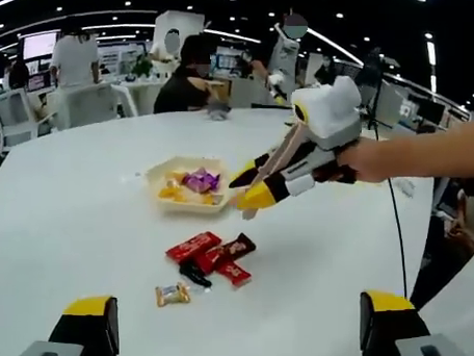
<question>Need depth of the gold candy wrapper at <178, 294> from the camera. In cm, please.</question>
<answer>about 25.1 cm</answer>
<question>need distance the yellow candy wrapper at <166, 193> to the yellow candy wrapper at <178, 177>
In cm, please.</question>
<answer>about 5.2 cm</answer>
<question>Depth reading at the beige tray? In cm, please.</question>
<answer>about 46.6 cm</answer>
